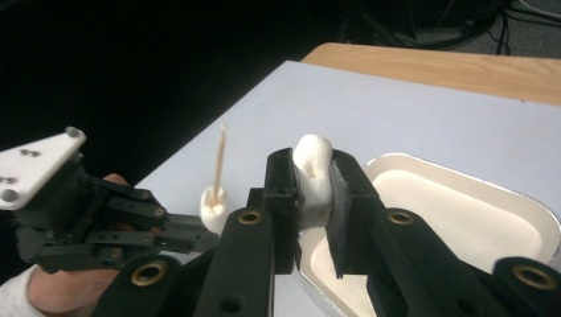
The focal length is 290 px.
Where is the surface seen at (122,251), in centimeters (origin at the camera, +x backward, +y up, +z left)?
(-20.0, -6.6, 11.1)

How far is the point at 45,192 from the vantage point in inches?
7.58

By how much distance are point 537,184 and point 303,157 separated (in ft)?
0.724

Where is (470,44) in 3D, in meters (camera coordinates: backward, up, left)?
(-1.423, 0.570, -0.949)

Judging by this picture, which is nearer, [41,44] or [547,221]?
[547,221]

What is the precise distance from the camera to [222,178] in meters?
0.406

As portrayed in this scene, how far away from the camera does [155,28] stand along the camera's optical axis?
79.4cm

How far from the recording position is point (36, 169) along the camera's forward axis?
181 mm

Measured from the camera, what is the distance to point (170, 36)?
0.822 meters

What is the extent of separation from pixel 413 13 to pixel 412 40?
0.131 meters

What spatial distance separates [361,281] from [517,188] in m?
0.146

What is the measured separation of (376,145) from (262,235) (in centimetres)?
28.3

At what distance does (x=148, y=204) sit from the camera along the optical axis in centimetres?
23.2

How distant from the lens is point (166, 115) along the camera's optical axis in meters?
0.873

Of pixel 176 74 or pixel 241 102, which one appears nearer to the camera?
pixel 241 102

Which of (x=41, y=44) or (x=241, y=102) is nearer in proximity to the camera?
(x=241, y=102)

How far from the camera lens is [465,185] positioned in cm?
23.7

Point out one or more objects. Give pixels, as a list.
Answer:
- skewer [218, 159]
